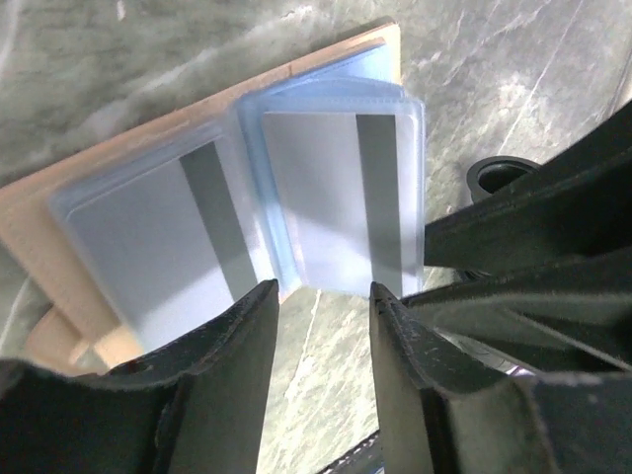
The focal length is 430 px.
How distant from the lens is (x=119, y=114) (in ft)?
0.41

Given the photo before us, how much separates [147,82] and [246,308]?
0.236 feet

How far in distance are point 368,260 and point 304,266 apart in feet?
0.10

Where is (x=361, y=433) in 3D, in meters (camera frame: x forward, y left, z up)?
(0.371, -0.041, -0.172)

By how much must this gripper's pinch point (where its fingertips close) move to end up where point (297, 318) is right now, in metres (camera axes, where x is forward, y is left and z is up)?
(0.079, 0.012, -0.025)

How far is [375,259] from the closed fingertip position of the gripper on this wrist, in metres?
0.03

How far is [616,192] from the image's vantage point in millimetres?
141

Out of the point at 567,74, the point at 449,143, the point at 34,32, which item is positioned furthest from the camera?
the point at 567,74

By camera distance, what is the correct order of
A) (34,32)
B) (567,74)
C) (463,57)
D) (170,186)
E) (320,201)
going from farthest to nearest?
(567,74) → (463,57) → (320,201) → (170,186) → (34,32)

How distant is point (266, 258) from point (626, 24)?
446 mm

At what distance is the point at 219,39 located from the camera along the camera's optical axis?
135 millimetres

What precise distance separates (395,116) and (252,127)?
50 millimetres

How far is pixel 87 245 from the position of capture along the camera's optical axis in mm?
127

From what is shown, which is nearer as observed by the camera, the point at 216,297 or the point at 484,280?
the point at 484,280

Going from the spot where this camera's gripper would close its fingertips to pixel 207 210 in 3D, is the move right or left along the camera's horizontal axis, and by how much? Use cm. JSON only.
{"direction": "left", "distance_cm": 3.9}

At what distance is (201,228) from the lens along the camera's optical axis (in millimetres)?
149

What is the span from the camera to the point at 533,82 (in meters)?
0.31

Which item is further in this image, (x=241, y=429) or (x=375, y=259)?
(x=375, y=259)

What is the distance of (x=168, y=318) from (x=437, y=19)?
18.1cm

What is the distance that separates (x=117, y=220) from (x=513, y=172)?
249 millimetres

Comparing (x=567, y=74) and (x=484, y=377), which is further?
(x=567, y=74)

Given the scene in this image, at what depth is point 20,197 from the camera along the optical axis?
117 mm

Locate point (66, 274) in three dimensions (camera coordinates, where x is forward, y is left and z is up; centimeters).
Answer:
(13.3, 7.5, -1.1)

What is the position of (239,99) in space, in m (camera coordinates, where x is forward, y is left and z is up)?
(0.145, 0.026, 0.046)

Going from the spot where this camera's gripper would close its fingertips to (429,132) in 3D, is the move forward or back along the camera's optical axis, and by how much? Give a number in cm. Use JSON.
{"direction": "forward", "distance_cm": 9.0}

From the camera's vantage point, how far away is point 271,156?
156mm

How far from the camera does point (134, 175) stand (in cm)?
12.6
